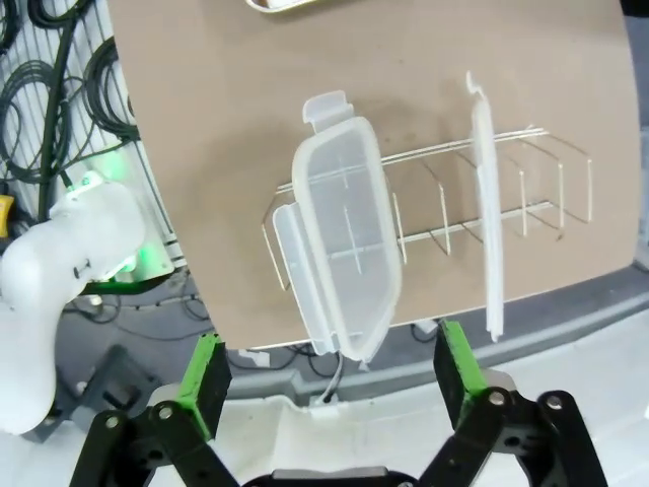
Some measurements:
depth reading for the lid seen at [346, 245]:
0.290 metres
farther item, pixel [219, 41] vs pixel [145, 384]:
Pixel [145, 384]
viewer distance to pixel [130, 298]:
1.542 metres
